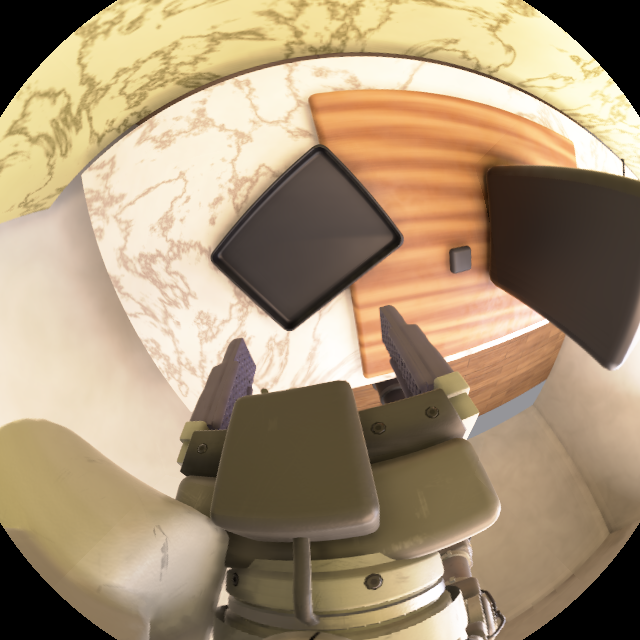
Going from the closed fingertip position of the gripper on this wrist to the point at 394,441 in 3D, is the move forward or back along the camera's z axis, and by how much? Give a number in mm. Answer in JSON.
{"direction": "back", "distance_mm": 101}

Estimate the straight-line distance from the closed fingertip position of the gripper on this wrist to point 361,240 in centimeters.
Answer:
24.5

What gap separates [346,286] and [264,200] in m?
0.19

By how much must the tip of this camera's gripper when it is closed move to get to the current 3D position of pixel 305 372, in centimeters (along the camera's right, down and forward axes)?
(-2.9, 10.7, 35.4)

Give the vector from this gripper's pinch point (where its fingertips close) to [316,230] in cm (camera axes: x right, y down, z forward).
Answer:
(-0.1, -15.4, 18.4)

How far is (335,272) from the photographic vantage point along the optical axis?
37.5cm

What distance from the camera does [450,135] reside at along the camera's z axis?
0.26 meters

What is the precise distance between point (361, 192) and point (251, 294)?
0.815 feet

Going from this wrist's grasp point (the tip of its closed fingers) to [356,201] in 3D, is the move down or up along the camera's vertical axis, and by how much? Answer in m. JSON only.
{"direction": "up", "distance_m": 0.195}

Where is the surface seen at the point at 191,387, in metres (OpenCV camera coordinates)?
(-0.340, 0.179, 0.521)

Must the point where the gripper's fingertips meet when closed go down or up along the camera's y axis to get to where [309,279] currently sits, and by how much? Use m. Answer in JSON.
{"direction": "up", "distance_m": 0.082}

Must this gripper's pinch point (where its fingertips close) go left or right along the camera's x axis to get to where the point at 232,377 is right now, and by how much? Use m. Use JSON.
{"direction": "left", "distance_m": 0.044}

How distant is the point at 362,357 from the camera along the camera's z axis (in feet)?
1.56

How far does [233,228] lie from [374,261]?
0.23m

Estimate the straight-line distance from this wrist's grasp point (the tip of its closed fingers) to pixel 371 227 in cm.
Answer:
25.3

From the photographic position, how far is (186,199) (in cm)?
31.5

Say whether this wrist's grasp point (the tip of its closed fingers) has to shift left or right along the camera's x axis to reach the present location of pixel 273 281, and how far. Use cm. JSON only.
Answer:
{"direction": "left", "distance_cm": 7.6}

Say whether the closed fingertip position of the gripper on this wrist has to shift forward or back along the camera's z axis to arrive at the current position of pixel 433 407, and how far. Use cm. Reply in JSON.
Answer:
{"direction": "back", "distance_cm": 9.5}

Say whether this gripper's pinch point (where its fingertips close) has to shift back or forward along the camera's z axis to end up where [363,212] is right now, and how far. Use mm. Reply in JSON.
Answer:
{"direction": "forward", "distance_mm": 165}

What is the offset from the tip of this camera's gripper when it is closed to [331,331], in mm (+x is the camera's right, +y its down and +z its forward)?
(28, 10, 306)
